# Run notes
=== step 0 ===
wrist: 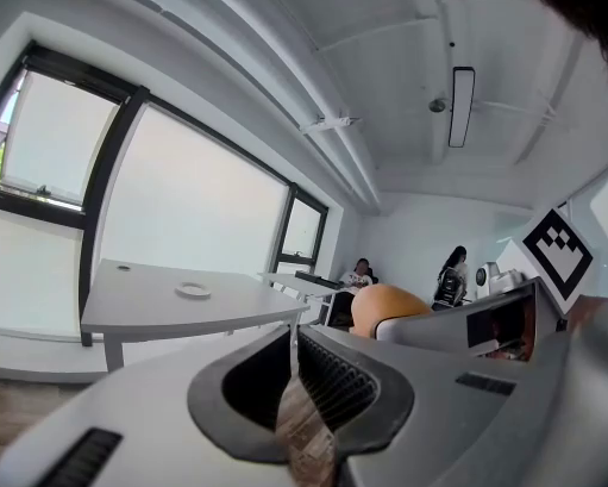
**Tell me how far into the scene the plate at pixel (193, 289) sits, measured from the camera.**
Close to 0.67 m.

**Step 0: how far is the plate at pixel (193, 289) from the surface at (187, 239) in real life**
Somewhere around 0.74 m.

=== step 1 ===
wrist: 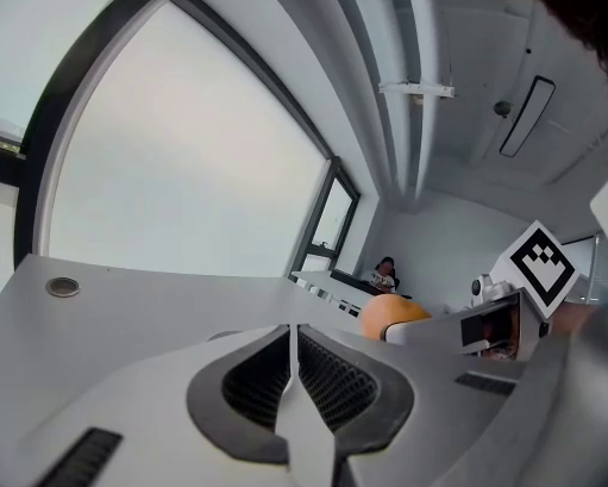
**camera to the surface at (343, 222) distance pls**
2.24 m or so.

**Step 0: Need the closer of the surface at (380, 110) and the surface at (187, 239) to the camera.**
The surface at (187, 239) is closest.

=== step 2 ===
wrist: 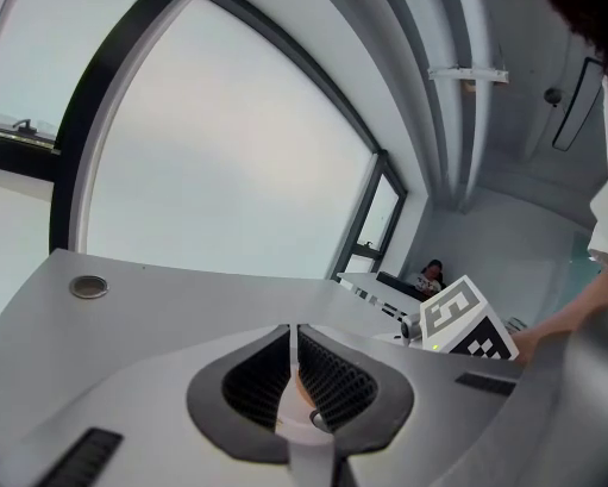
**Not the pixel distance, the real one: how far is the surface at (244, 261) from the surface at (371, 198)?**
They're about 1.09 m apart.

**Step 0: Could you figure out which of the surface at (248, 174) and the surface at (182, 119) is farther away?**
It's the surface at (248, 174).

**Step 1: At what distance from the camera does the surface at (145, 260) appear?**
Maybe 0.63 m.

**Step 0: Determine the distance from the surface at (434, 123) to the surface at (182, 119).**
Around 2.94 m.

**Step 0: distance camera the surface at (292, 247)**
Approximately 2.25 m.

